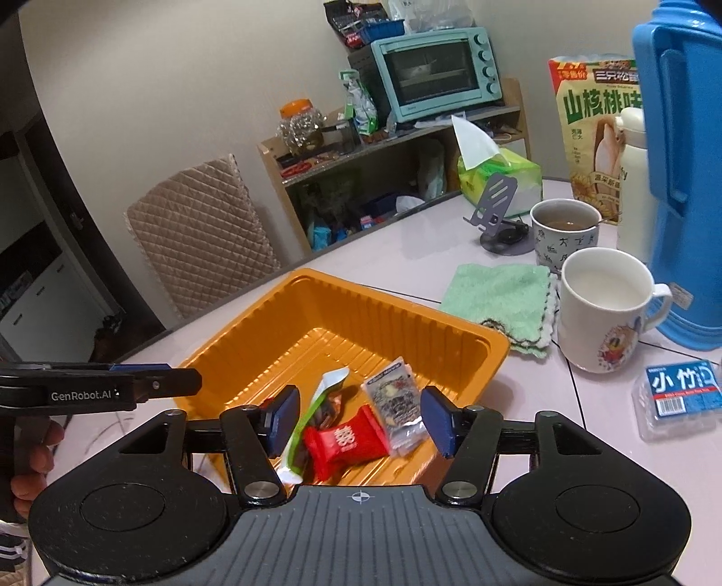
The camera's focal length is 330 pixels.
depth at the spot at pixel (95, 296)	2419 millimeters.
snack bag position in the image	(591, 121)
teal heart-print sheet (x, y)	Not in frame.
